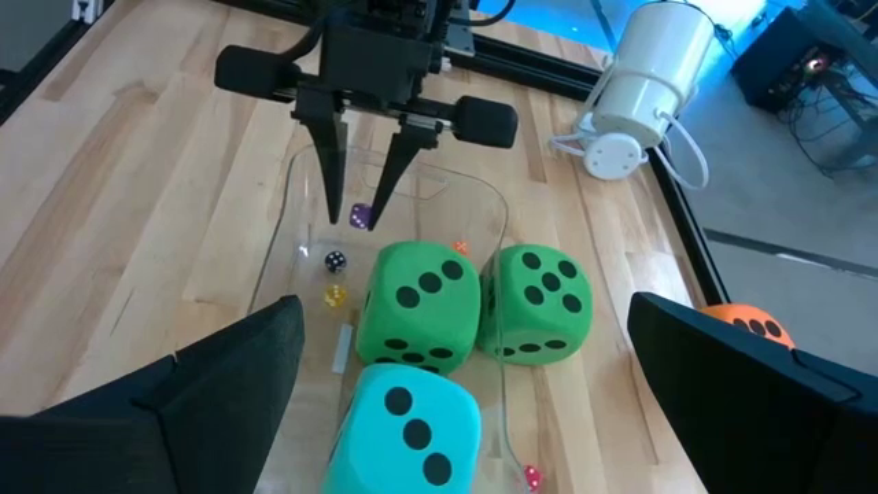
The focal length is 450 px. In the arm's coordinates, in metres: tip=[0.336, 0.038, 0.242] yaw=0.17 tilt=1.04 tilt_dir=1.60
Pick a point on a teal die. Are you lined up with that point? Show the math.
Teal die: at (406, 448)
Going straight down, the gripper lands at: (380, 472)
Offset right in the picture ≈ 0.014 m
Offset up in the picture ≈ 0.014 m
Picture right, in the arm's axes = (cos(yaw), sin(yaw)) = (cos(0.17), sin(0.17)) = (0.986, 0.169)
Picture up, in the arm's axes = (-sin(yaw), cos(yaw)) = (-0.169, 0.986)
Move = offset right × picture right + offset up × picture up = 0.014 × (0.986, 0.169) + 0.014 × (-0.169, 0.986) = (0.011, 0.016) m
Target = tip + move = (0.336, 0.038) + (0.011, 0.016) = (0.347, 0.054) m
Distance to move = √(0.011² + 0.016²) = 0.019 m
Lined up (within 0.02 m)? 0.019 < 0.02, so yes
